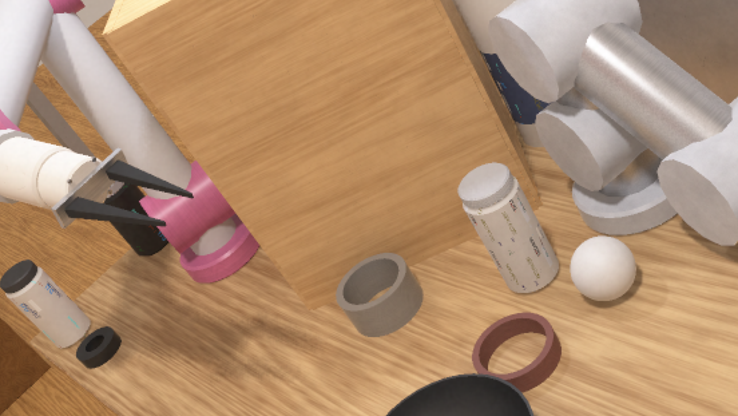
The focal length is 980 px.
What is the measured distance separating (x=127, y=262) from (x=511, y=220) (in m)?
0.808

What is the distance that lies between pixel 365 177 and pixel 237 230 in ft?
1.159

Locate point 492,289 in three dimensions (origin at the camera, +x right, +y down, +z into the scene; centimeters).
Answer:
(14.4, 9.5, 113.3)

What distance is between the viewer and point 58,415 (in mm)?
2785

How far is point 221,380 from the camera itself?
49.46 inches

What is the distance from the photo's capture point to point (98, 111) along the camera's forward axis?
133.9 cm

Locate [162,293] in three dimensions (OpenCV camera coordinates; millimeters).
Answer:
(-311, 130, 1494)

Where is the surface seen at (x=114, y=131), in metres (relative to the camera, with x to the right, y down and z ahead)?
(-0.344, -0.103, 1.351)

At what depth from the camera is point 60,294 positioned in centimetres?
148.0

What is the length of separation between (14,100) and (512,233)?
1.846 feet

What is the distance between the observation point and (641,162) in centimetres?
106.4

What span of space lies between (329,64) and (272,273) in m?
0.406

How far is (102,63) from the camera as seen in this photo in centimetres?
133.1

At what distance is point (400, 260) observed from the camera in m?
1.180

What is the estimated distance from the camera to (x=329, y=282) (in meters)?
1.251

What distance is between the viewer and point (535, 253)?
1.063 m
